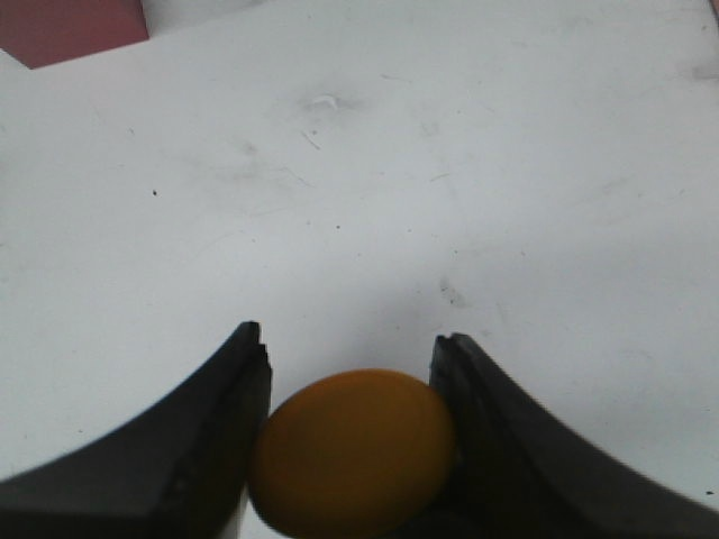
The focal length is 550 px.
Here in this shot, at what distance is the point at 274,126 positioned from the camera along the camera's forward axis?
0.851ft

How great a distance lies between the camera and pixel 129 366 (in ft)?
0.81

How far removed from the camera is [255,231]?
0.830ft

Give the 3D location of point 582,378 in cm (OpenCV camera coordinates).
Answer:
(9.6, 5.8, 23.9)

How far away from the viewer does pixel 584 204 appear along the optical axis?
0.819 ft

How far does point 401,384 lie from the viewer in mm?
109

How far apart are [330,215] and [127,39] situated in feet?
0.42

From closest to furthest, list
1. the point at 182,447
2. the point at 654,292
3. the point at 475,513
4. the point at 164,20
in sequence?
the point at 182,447 → the point at 475,513 → the point at 654,292 → the point at 164,20

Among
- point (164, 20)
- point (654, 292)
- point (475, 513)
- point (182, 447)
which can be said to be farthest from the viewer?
point (164, 20)

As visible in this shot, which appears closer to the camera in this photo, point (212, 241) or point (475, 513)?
point (475, 513)

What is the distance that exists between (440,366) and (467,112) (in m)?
0.17

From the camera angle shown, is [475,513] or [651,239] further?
[651,239]

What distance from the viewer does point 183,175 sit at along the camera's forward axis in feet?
0.84

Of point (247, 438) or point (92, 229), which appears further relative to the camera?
point (92, 229)

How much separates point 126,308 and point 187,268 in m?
0.03

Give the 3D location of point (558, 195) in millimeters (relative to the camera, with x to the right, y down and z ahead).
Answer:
(90, -22, 251)

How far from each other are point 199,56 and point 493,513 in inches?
9.56

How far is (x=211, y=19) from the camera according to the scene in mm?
267

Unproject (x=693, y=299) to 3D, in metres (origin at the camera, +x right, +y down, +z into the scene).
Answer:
(0.145, 0.024, 0.242)

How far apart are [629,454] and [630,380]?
31 mm

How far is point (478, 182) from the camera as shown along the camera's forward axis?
0.25 m

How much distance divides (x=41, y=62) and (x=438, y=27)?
18.9cm

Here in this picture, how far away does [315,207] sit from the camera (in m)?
0.25
